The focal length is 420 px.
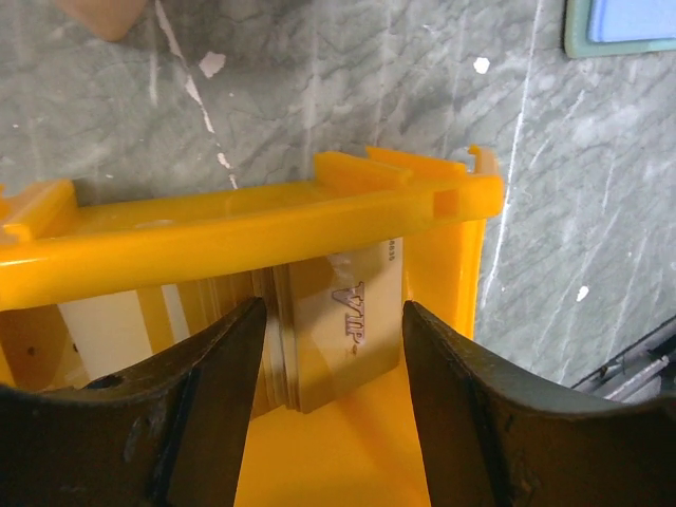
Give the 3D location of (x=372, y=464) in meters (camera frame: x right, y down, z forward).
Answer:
(0.013, 0.077, 0.151)

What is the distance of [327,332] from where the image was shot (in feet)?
0.54

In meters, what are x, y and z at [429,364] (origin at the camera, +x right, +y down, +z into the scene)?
(0.025, 0.029, 0.111)

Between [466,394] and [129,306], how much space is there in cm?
10.2

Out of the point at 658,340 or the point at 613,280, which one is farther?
the point at 658,340

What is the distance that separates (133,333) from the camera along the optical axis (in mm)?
131

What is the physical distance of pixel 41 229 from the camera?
93 millimetres

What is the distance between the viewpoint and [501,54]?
0.18 m

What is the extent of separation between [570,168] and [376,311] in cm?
13.5

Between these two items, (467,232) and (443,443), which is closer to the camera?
(443,443)

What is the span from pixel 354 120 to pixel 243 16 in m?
0.05

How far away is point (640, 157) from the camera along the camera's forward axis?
23.7 centimetres

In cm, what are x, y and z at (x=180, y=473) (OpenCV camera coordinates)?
(-2.8, 3.8, 7.2)

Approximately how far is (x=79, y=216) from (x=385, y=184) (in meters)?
0.09

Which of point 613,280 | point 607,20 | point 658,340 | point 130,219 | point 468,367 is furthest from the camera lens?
point 658,340

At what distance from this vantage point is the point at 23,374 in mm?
123

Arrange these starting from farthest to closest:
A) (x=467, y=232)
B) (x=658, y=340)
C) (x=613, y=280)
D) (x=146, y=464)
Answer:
(x=658, y=340) → (x=613, y=280) → (x=467, y=232) → (x=146, y=464)

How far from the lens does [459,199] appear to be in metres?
0.09

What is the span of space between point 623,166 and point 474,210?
7.65 inches

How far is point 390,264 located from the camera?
16.7 centimetres

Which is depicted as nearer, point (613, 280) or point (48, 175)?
point (48, 175)

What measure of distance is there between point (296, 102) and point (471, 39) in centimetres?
8.1

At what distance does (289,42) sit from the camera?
0.468ft
